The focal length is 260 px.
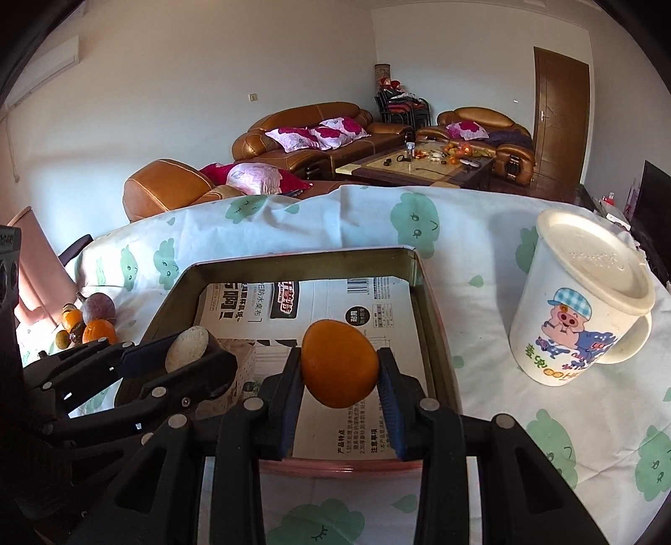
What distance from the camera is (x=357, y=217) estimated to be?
8.65 inches

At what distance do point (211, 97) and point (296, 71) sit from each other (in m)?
1.17

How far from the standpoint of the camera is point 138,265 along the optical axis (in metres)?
0.27

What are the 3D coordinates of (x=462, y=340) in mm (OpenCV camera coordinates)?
(91, 38, 172)

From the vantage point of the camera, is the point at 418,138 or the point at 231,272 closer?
the point at 231,272

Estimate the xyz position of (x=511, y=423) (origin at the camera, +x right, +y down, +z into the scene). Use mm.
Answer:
(56, 43, 61)

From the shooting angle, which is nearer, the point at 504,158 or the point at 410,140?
the point at 504,158

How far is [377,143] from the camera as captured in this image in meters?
2.43

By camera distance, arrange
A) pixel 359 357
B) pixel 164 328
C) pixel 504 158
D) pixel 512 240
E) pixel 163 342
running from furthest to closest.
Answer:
pixel 504 158, pixel 512 240, pixel 164 328, pixel 163 342, pixel 359 357

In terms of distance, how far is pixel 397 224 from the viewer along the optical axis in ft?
0.69

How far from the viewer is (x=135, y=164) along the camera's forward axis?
1.50 metres

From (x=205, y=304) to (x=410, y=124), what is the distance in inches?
152.37

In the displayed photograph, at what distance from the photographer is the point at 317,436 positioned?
0.13 meters

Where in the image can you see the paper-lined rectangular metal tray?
(436,335)

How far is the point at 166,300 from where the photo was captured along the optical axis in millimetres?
170

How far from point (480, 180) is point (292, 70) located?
2488 mm

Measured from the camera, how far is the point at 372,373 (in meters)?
0.10

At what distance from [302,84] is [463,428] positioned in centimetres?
347.9
